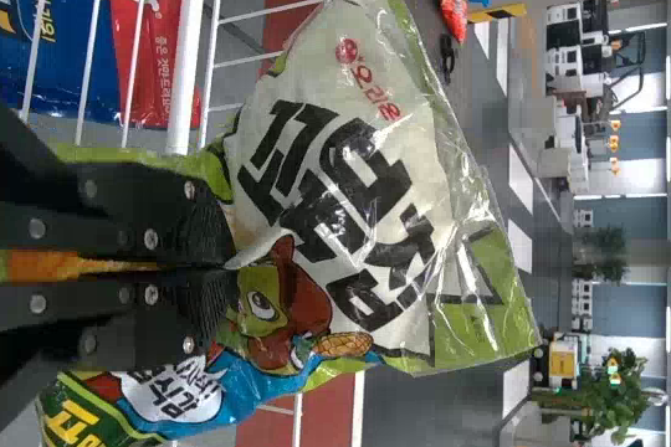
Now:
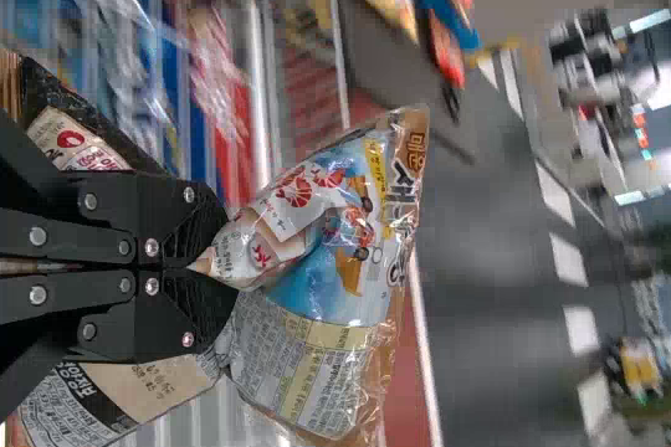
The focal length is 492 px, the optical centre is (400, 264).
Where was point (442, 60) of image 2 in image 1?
[448, 6]
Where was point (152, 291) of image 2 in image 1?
moved
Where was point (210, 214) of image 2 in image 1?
on the gripper
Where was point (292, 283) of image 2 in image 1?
moved
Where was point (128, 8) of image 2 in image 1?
out of view
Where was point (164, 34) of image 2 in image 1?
out of view
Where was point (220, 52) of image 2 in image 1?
out of view
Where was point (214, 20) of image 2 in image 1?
out of view
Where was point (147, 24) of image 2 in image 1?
out of view
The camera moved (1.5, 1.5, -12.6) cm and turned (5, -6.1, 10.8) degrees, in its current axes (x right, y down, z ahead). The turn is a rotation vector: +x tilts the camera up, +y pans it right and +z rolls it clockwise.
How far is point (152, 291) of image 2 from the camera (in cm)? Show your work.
Match in image 1: it moved, so can't triangulate
Depth ≈ 13.4 cm
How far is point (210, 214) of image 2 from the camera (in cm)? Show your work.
Match in image 1: it moves with the camera, so can't triangulate
Depth ≈ 15.8 cm
